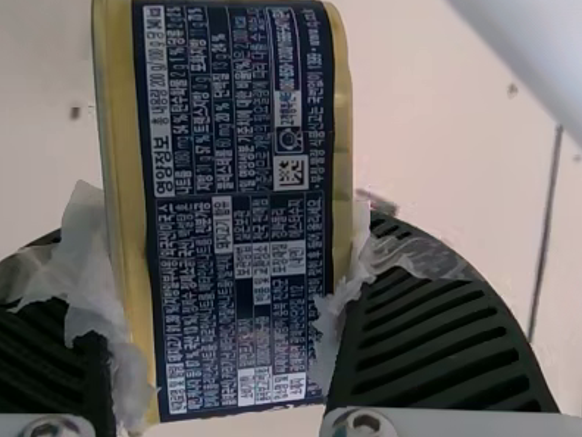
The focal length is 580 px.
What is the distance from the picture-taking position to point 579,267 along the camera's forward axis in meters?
0.883

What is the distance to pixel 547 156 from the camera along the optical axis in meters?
0.720

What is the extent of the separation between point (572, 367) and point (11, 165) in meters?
0.923

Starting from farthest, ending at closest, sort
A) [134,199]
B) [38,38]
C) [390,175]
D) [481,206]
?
1. [481,206]
2. [390,175]
3. [38,38]
4. [134,199]

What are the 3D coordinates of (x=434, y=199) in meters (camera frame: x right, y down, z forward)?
(0.129, -0.017, 0.521)

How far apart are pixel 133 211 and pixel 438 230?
0.461 m

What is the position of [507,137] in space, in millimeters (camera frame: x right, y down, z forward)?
(234, -88, 625)

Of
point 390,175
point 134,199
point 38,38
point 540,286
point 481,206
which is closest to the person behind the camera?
point 134,199

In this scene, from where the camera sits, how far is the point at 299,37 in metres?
0.105

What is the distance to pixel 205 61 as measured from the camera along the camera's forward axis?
10.2cm

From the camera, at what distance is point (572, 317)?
34.94 inches

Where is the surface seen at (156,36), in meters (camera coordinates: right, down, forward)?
(-0.024, -0.032, 0.099)

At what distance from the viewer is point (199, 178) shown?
0.341ft

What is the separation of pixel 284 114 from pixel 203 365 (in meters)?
0.050

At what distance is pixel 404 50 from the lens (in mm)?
462

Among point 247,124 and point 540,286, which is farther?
point 540,286

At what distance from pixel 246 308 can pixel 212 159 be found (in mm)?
29

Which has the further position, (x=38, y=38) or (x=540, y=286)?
(x=540, y=286)

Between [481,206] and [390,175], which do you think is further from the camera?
[481,206]

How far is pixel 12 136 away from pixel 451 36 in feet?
1.308

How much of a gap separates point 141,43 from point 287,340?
6.1 cm

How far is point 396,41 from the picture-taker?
452 mm

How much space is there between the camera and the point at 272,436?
390mm
